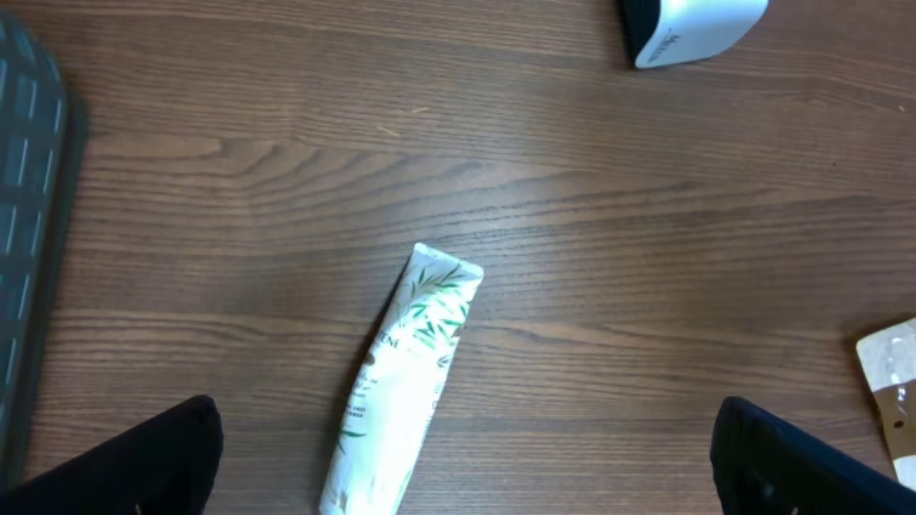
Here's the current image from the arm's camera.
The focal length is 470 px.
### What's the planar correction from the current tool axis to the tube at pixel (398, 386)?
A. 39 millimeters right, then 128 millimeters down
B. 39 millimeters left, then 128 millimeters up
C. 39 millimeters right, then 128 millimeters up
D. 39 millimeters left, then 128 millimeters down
D. 39 millimeters left, then 128 millimeters down

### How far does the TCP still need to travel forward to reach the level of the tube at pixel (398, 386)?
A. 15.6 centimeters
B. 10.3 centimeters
A. 15.6 centimeters

